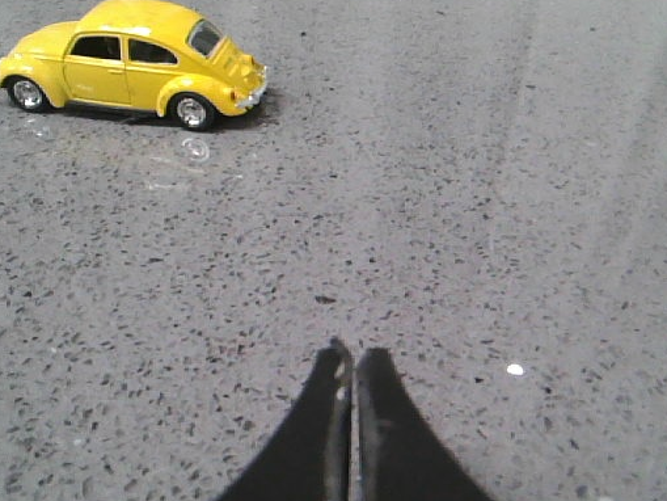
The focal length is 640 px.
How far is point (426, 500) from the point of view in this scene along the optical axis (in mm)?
71

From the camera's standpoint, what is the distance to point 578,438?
0.158 m

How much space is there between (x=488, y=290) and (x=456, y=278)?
0.010m

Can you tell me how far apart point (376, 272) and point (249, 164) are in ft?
0.250

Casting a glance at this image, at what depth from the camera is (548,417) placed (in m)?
0.162

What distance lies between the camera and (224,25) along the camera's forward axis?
0.354 meters

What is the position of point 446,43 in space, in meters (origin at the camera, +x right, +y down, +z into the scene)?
(0.062, -0.113, 0.345)

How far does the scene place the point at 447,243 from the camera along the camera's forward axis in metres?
0.213

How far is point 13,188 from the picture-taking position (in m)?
0.230

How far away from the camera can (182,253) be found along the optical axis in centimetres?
20.6

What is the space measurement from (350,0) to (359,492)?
32.6 centimetres

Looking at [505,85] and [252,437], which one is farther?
[505,85]

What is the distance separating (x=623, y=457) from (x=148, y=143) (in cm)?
19.8

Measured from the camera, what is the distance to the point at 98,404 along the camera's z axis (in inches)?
6.36

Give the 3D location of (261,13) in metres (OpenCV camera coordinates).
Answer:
(-0.042, -0.138, 0.370)

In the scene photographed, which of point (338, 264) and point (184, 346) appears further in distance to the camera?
point (338, 264)

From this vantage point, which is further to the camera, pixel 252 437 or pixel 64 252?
pixel 64 252

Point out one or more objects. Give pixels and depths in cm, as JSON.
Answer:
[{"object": "yellow beetle", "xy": [131, 62], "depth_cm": 25.2}]
